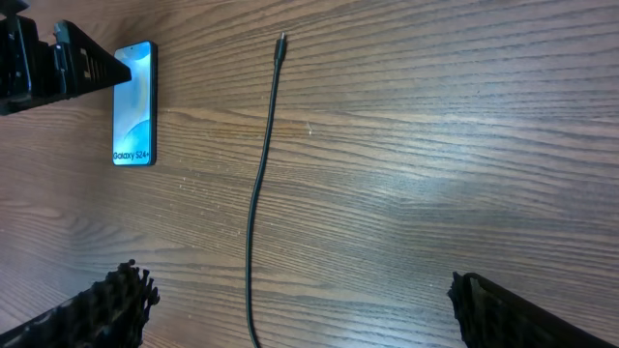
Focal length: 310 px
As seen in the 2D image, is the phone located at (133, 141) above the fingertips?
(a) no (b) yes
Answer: b
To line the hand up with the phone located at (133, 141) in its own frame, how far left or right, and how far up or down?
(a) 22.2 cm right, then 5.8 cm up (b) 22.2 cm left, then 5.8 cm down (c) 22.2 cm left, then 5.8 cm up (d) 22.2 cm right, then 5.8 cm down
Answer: b
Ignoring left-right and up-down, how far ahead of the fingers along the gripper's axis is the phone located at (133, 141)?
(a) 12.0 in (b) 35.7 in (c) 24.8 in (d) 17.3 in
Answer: a
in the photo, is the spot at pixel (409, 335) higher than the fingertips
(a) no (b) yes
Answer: a
